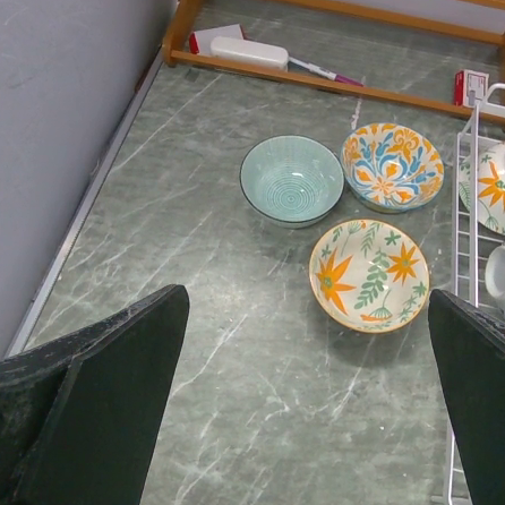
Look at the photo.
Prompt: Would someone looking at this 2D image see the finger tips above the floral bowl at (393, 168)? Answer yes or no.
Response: no

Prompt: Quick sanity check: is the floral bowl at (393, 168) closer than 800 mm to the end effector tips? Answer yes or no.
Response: yes

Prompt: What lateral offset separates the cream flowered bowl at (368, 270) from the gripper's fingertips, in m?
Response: right by 0.060 m

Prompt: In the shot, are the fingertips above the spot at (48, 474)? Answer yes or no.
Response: yes

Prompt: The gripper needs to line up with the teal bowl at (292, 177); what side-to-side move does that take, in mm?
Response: left by 25 mm

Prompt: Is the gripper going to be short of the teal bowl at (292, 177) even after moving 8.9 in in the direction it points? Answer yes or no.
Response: yes

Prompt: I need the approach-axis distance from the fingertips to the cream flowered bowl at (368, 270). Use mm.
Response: approx. 207 mm

